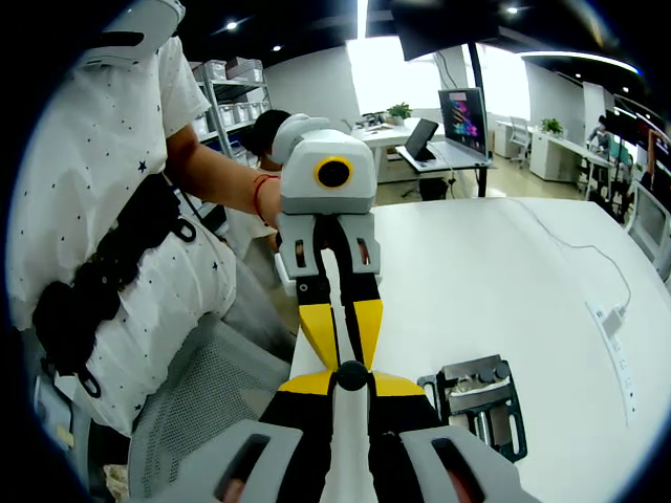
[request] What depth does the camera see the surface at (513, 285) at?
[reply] From the lens, the surface at (513, 285) is about 33.2 centimeters away.
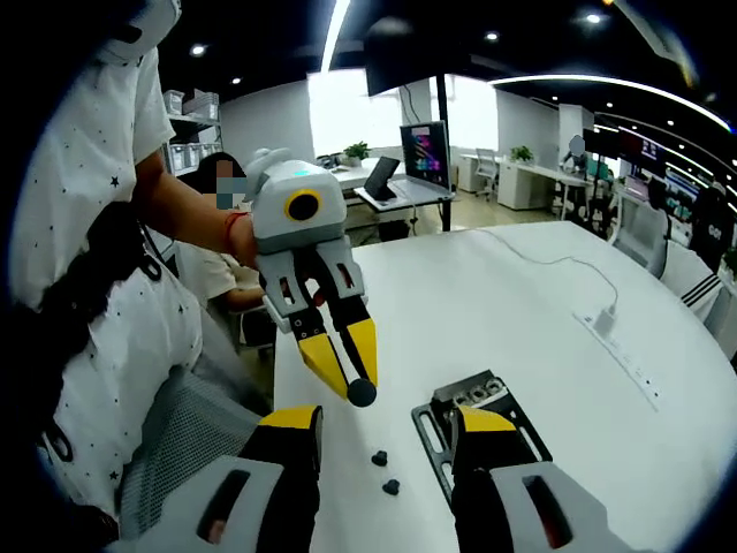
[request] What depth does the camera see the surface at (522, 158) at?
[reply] From the lens, the surface at (522, 158) is about 284.1 centimeters away.
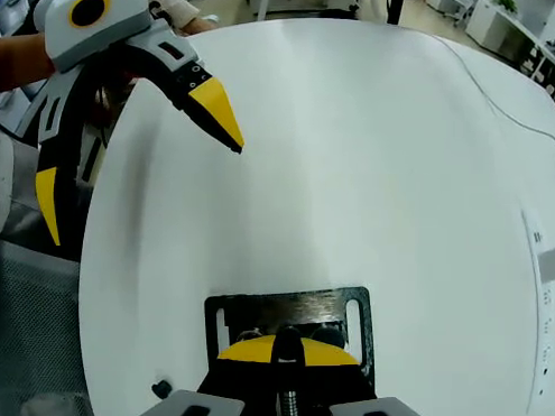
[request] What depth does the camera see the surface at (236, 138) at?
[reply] From the lens, the surface at (236, 138) is about 13.2 centimeters away.
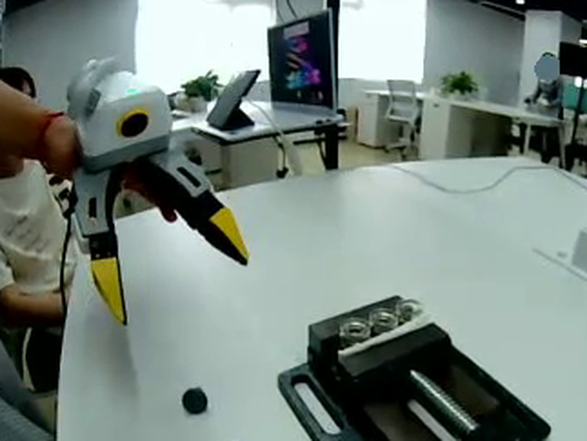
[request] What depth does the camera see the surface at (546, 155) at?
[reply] From the lens, the surface at (546, 155) is about 328.9 centimeters away.
